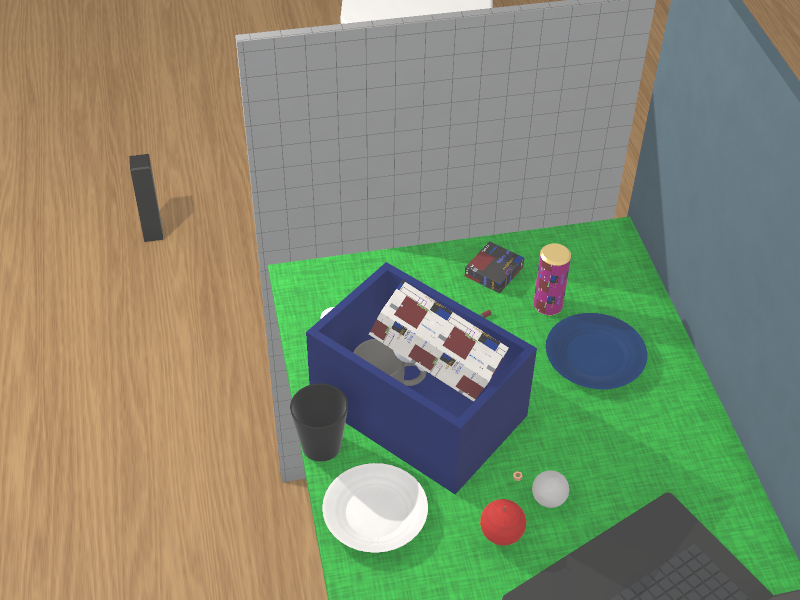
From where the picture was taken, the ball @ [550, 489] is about 183 cm away.
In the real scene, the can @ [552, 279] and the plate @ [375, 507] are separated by 51 cm, point to point.
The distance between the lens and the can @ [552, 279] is 208 cm.
